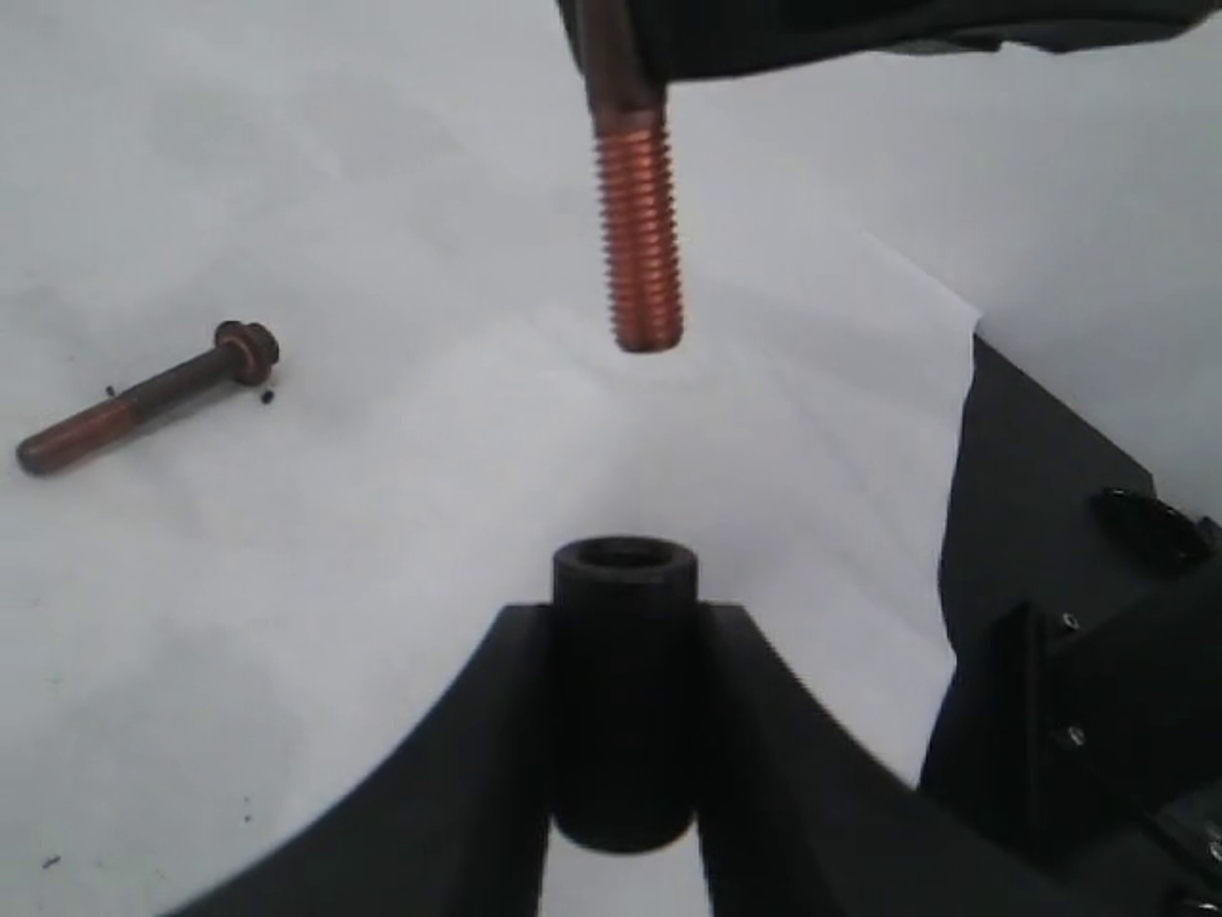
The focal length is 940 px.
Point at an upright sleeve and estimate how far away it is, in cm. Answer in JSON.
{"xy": [627, 717], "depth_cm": 10.2}
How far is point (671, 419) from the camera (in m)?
0.376
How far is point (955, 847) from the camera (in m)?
0.068
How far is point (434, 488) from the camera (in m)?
0.286
